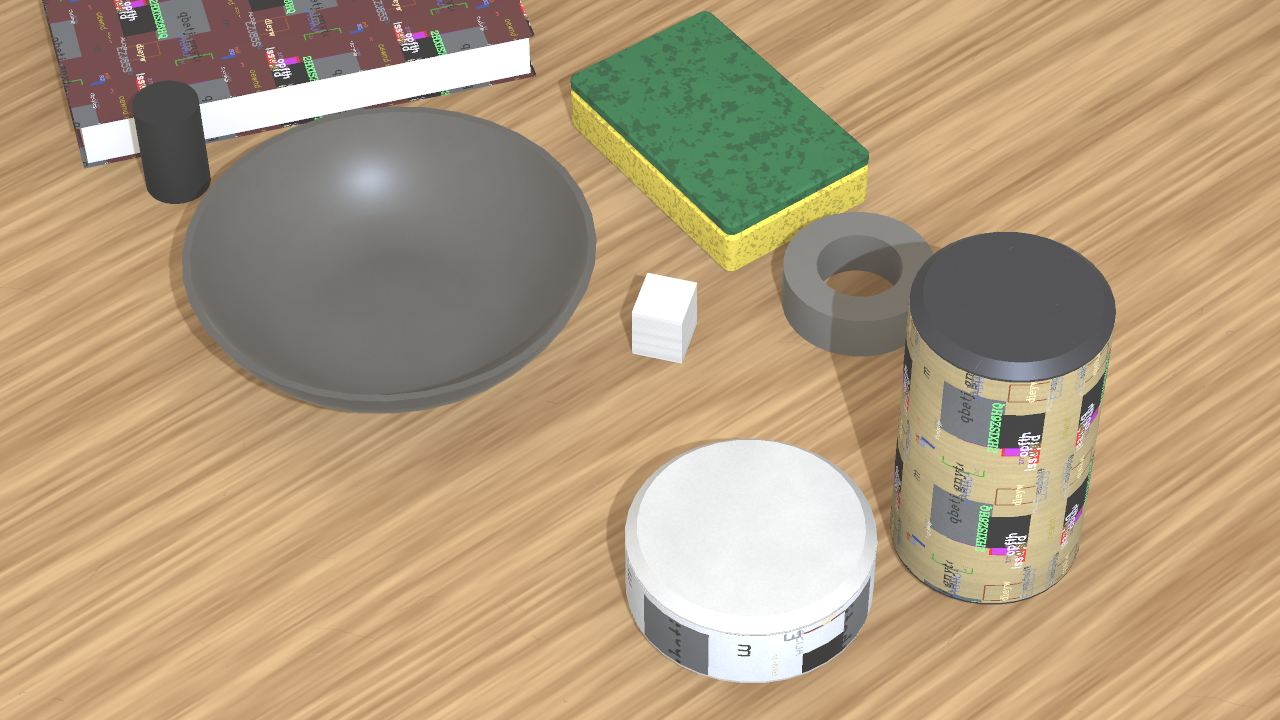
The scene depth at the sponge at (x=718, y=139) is 115 cm.
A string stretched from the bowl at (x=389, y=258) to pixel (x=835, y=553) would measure 24 cm.
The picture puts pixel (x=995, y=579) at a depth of 102 cm.
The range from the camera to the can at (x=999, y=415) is 96 cm.
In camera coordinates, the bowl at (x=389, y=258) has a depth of 114 cm.
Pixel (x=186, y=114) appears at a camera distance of 114 cm.
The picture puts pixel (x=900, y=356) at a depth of 111 cm.
